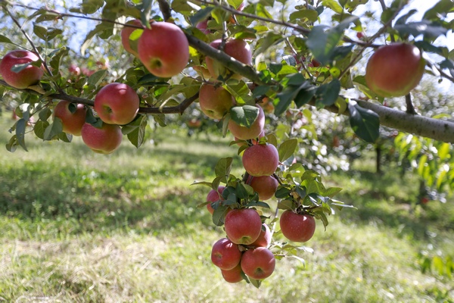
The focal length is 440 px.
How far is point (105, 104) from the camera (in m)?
0.74
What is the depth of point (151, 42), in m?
0.62
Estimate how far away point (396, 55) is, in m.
0.61
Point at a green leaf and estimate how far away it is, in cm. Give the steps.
Position in the image: (421, 29)
Edges: (394, 28), (447, 30)
Size in pixels = √((447 − 394)² + (30 − 28)²) = 53 px
Real size ≈ 6.6 cm
Depth = focal length × real size / size in pixels = 440 × 6.6 / 53 = 54.8 cm
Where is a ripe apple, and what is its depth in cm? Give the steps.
Position in the image: (394, 70)
Edges: (368, 85), (421, 54)
Size in pixels = √((421 − 368)² + (85 − 54)²) = 61 px
Real size ≈ 8.5 cm
Depth = focal length × real size / size in pixels = 440 × 8.5 / 61 = 61.3 cm
